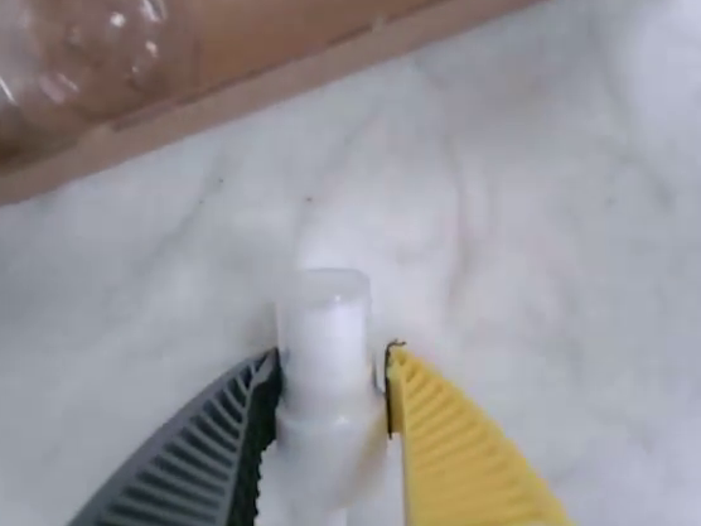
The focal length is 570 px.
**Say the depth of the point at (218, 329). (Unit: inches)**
Estimated at 5.5 in.

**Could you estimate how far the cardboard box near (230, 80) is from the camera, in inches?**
5.1 in.

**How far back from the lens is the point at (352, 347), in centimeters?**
Its depth is about 11.7 cm.

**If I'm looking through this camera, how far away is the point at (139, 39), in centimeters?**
Somewhere near 12.9 cm.

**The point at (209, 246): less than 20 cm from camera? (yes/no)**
Yes.

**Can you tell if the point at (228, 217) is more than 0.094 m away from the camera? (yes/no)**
Yes.

